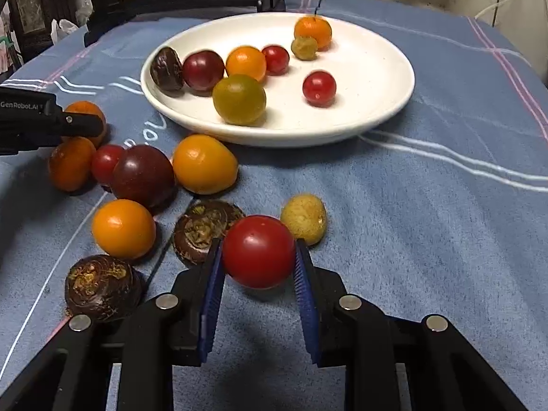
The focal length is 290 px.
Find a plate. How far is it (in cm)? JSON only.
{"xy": [282, 135], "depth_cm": 17.2}
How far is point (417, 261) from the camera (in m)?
0.14
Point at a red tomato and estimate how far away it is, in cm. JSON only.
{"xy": [258, 254], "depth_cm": 10.7}
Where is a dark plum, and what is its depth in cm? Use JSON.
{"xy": [142, 175], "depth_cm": 16.3}
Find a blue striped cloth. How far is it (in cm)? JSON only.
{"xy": [448, 206], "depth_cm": 16.7}
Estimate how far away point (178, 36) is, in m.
0.30
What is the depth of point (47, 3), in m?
1.03
